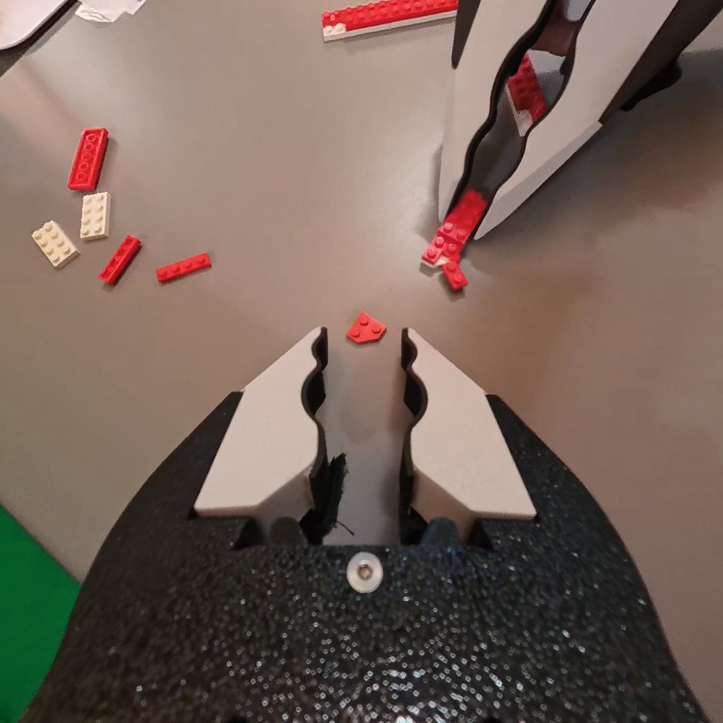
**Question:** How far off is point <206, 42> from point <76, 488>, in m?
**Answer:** roughly 0.319 metres

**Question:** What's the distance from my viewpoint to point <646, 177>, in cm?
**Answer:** roughly 17.5 centimetres

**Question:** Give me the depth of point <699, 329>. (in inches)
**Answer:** roughly 6.0 inches

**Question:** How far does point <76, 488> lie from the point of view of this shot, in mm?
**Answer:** roughly 158 millimetres

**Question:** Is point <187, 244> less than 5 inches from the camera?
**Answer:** no

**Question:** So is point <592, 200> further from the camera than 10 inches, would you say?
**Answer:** no

